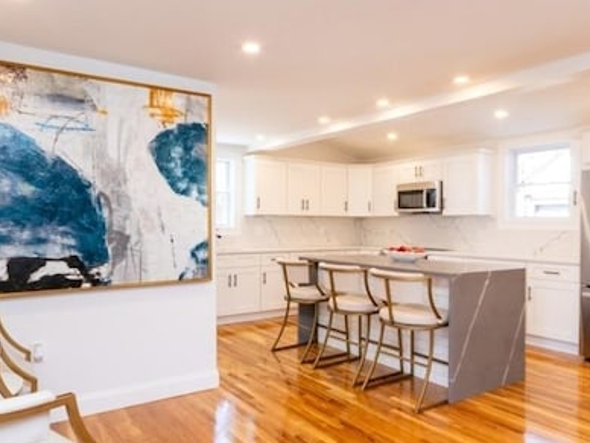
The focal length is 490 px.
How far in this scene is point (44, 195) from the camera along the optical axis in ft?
10.0

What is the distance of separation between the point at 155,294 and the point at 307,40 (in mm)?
2049

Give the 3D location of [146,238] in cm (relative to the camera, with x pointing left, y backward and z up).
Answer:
(106, -348, -12)

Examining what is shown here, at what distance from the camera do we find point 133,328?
346 cm

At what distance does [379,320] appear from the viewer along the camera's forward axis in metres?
4.07

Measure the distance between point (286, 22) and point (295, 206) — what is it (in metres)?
4.20

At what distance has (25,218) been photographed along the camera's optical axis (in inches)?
118

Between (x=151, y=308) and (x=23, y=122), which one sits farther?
(x=151, y=308)

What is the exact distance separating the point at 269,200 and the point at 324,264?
8.13 feet

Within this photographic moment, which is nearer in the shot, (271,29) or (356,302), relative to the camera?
(271,29)

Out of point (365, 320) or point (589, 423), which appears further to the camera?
point (365, 320)

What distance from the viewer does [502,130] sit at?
542 cm

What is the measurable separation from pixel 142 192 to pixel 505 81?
2.72 m

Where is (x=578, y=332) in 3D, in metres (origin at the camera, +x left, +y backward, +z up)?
(-2.68, -4.65, -1.05)

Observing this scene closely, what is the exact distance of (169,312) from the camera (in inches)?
143

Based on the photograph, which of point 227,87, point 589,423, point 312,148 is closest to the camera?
point 589,423

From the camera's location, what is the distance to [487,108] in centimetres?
462

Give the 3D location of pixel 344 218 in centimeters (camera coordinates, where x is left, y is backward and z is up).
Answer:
(-77, -768, 5)

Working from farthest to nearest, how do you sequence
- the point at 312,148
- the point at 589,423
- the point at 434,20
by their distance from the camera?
the point at 312,148
the point at 589,423
the point at 434,20

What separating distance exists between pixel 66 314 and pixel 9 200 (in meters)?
0.81

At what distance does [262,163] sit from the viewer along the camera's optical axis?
6.53m

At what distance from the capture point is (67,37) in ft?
9.51

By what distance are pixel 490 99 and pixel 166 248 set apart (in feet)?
8.88
